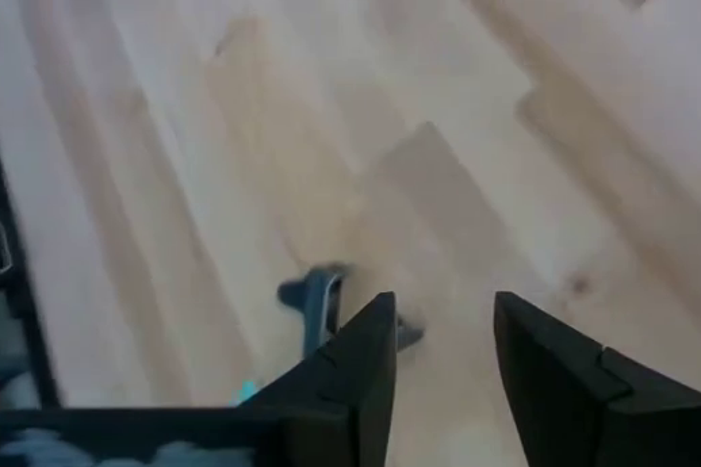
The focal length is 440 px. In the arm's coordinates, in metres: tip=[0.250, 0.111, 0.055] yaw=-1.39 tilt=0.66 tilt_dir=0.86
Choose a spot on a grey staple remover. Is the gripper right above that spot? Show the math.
Grey staple remover: pixel (325, 301)
Going straight down, the gripper lands at: (518, 312)
Error right in the picture ≈ -0.076 m
Error up in the picture ≈ 0.004 m
Picture right, in the arm's axes = (cos(yaw), sin(yaw)) = (cos(-1.39), sin(-1.39)) = (0.180, -0.984)
Picture up, in the arm's axes = (-sin(yaw), cos(yaw)) = (0.984, 0.180)
Move = error right × picture right + error up × picture up = -0.076 × (0.180, -0.984) + 0.004 × (0.984, 0.180) = (-0.010, 0.076) m
Goal = tip + move = (0.250, 0.111) + (-0.010, 0.076) = (0.240, 0.187) m
Distance to move = √((-0.010)² + 0.076²) = 0.077 m
Lined up (within 0.02 m)? 0.077 ≥ 0.02, so no
